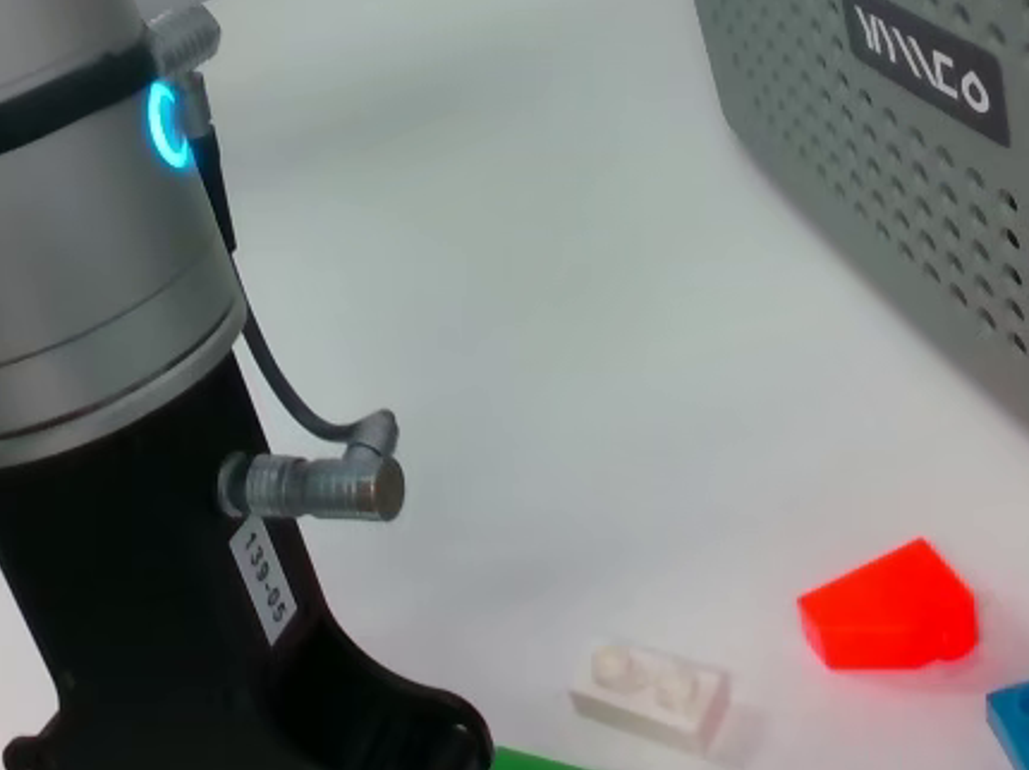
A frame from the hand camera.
1. Which image half, right or left, should the arm drop a lid in so it is on the other side from the red block at 889,606?
A: right B: left
B: left
2. If the small white block at 654,687 got shoved toward the red block at 889,606, would it move to the right from the camera's view?
A: yes B: no
A: yes
